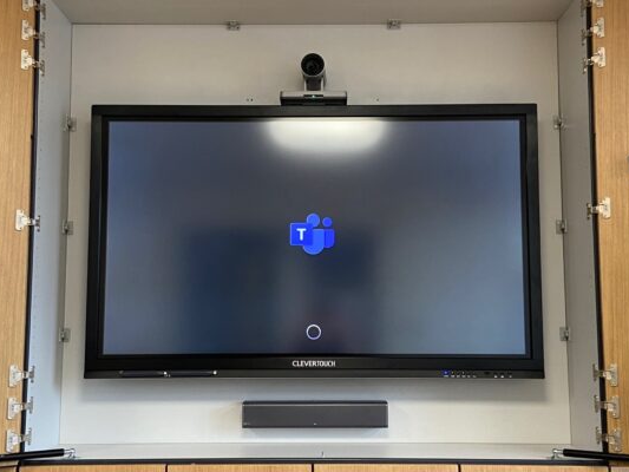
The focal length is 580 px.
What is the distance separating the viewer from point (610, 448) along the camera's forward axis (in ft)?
7.16

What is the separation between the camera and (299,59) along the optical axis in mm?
2796

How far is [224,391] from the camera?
262cm

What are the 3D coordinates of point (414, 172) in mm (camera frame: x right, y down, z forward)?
(448, -282, 2583)

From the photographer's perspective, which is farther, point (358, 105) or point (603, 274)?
point (358, 105)

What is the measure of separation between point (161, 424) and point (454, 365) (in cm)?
133

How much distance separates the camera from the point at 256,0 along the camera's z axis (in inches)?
103

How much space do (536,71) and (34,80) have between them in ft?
7.39

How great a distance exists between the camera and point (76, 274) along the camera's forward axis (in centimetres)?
270

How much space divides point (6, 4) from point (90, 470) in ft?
6.11

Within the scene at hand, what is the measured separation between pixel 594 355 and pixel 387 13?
1.76 metres

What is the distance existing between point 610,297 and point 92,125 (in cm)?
230

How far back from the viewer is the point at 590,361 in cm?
235

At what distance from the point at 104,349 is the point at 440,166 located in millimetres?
1687

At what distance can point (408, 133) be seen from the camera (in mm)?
2601

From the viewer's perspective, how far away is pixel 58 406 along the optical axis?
261 centimetres

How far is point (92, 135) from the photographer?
2619mm

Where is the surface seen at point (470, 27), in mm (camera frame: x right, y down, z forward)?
(752, -1006, 2790)

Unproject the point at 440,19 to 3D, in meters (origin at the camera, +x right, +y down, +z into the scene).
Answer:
(0.60, -1.03, 2.76)
